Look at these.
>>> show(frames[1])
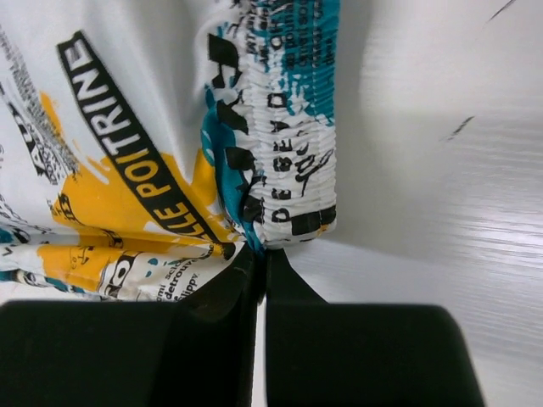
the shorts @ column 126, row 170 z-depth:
5 in
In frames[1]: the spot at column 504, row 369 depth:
6 in
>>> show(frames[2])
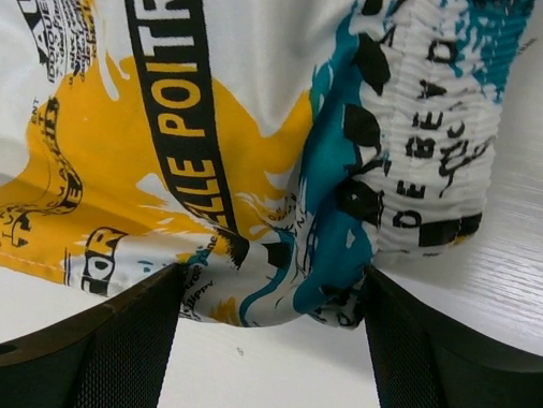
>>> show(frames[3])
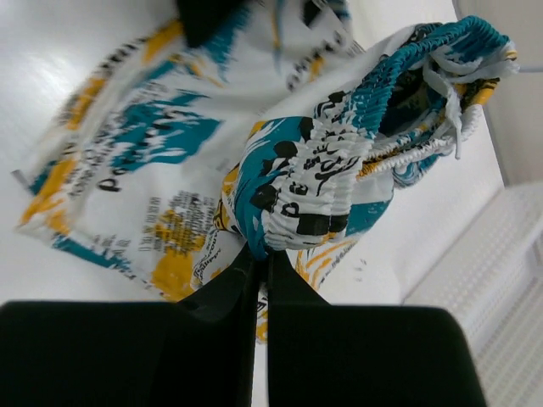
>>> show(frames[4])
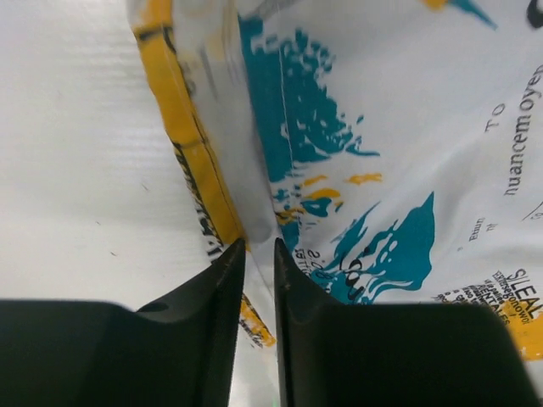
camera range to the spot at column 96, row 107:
4 in
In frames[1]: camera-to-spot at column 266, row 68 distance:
4 in
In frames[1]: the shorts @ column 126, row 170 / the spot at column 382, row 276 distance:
5 in
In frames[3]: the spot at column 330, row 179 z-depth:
4 in
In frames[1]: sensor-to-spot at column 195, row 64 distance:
4 in
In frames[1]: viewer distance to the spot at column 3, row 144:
6 in
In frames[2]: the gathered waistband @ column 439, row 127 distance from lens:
4 in
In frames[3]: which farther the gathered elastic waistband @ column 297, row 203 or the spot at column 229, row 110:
the spot at column 229, row 110
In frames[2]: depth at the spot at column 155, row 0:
4 in
